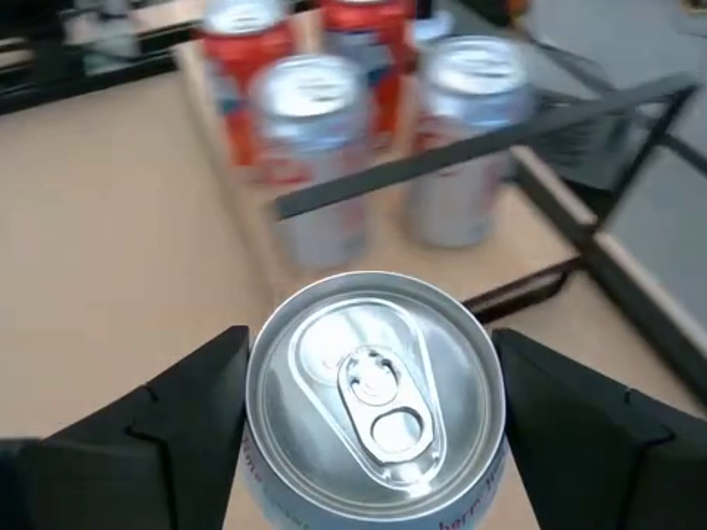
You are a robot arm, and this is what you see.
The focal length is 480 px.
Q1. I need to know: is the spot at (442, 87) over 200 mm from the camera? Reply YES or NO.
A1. YES

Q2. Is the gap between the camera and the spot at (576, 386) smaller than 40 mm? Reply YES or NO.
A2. NO

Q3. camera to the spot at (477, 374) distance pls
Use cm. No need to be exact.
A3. 10 cm

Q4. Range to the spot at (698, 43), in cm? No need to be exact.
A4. 217 cm

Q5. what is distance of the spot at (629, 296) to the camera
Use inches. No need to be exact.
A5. 14 in

